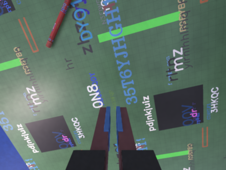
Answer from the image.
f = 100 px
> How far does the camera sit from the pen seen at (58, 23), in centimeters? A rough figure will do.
18 cm
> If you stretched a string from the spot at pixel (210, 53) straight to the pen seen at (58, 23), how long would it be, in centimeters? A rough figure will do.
29 cm
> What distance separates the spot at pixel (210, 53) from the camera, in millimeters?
192 mm
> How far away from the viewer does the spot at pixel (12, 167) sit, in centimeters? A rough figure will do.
147 cm
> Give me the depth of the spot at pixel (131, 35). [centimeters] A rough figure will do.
19 cm
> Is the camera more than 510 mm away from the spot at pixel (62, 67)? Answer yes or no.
No
